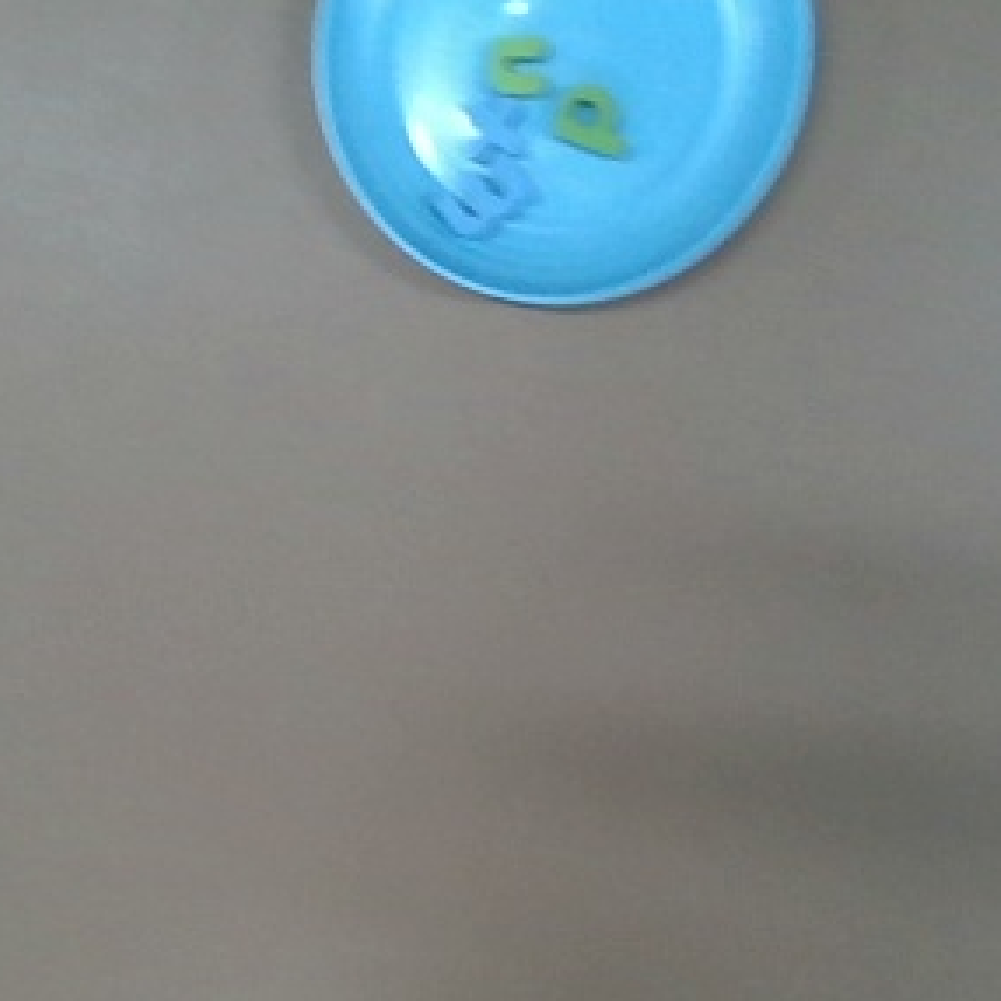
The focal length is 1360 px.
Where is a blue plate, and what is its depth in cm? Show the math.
Pixel: (435, 99)
Edges: (313, 47), (817, 47)
Span in the image = 817 - 313 = 504 px
Real span ≈ 20.3 cm
Depth = focal length · real span / span in the image = 1360 · 20.3 / 504 = 54.8 cm
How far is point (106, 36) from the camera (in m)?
0.585
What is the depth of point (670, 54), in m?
0.562
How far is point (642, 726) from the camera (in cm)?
62.6
